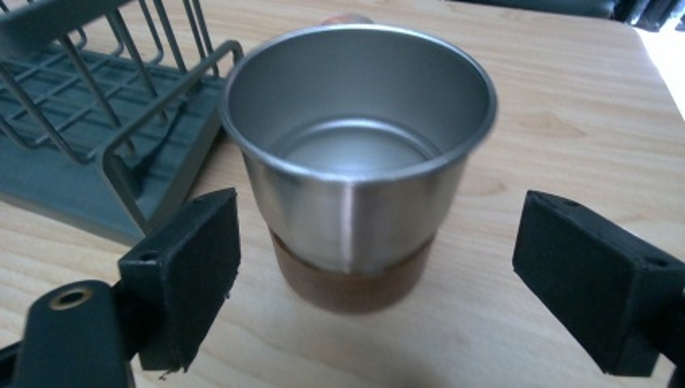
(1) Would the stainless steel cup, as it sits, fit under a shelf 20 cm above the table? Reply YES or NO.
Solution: YES
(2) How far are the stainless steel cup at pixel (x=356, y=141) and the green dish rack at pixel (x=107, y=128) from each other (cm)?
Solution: They're about 13.1 cm apart.
